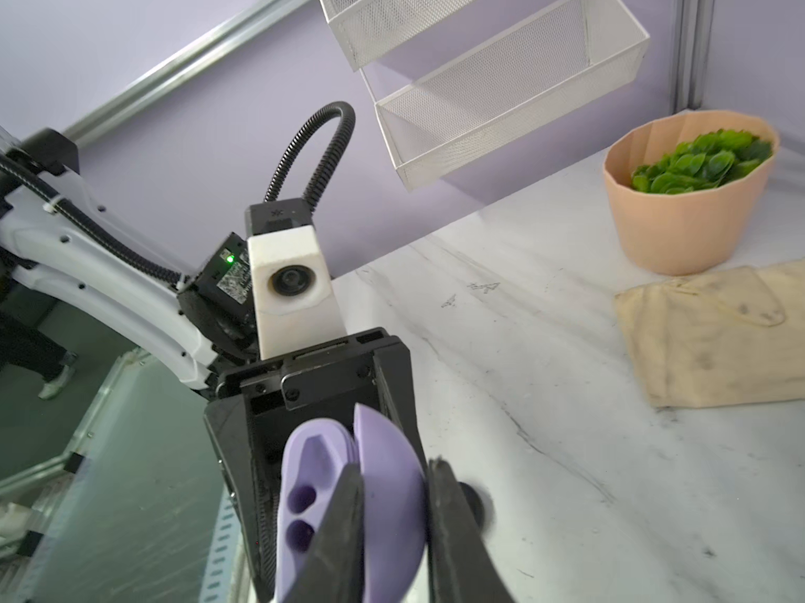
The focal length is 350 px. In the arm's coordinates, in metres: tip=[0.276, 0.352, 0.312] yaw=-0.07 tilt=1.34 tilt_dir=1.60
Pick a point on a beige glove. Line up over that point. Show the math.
Beige glove: pixel (792, 331)
Going straight down, the gripper lands at: (388, 479)
Error right in the image ≈ 0.288 m
Error up in the image ≈ 0.170 m
Image right, in the arm's axes = (cos(yaw), sin(yaw)) = (cos(-0.07), sin(-0.07)) = (0.998, -0.070)
Image up, in the arm's axes = (-sin(yaw), cos(yaw)) = (0.070, 0.998)
Move = error right × image right + error up × image up = 0.288 × (0.998, -0.070) + 0.170 × (0.070, 0.998) = (0.299, 0.149) m
New position = tip + move = (0.276, 0.352) + (0.299, 0.149) = (0.575, 0.501) m
Length of the move = √(0.299² + 0.149²) = 0.334 m
Lined up before moving (within 0.02 m)? 0.334 ≥ 0.02, so no
